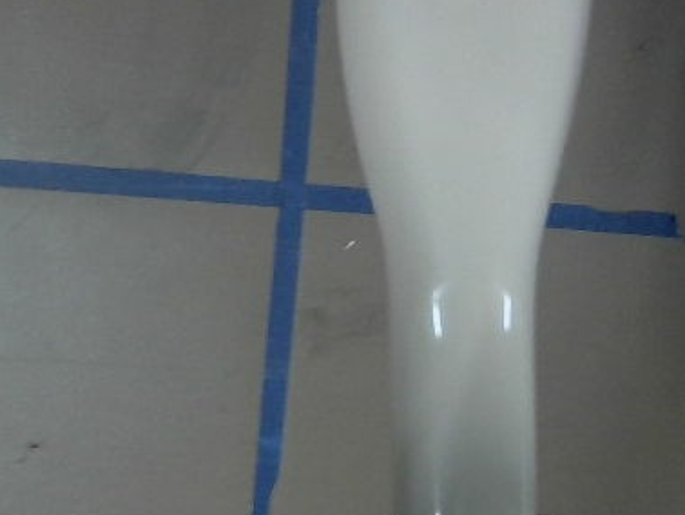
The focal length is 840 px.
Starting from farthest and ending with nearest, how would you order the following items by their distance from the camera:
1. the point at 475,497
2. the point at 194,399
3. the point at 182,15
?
the point at 194,399
the point at 182,15
the point at 475,497

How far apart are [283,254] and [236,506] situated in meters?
0.11

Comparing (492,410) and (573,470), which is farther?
(573,470)

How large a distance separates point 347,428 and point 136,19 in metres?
0.18

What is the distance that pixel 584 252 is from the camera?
32.8 centimetres

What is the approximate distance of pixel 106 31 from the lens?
29.6cm

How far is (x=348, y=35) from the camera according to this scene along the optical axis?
0.446ft

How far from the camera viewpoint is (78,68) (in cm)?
29.9

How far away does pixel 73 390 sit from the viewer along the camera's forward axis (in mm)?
335

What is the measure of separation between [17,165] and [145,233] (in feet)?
0.16

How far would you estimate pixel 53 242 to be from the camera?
12.50 inches

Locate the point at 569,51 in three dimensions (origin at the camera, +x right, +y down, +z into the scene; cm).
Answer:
(3.6, -3.2, 13.0)

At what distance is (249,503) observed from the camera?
1.163ft

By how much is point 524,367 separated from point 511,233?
22mm

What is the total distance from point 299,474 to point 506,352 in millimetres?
235

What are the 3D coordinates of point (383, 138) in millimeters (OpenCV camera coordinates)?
(7, -19, 135)

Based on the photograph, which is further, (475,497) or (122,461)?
(122,461)

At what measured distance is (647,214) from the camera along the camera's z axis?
1.064 ft

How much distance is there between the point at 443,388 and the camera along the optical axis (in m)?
0.13

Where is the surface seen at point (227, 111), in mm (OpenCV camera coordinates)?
(-41, -53, 306)

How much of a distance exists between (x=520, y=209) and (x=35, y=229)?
23.0 cm

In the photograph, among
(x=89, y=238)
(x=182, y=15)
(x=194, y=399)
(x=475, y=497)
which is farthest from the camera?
(x=194, y=399)

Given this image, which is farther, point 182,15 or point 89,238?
point 89,238
